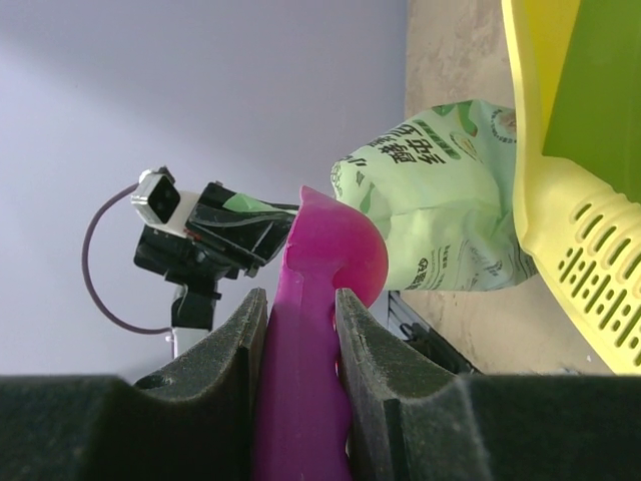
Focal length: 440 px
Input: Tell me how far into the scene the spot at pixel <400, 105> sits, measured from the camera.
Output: 95.9 cm
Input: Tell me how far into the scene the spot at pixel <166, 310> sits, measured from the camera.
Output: 95.5 cm
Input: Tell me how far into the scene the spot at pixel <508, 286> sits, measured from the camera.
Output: 37.0 cm
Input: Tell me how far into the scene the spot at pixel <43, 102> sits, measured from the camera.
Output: 89.4 cm
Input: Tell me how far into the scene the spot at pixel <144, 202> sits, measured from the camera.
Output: 44.7 cm
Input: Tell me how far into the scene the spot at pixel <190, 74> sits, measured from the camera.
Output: 91.5 cm
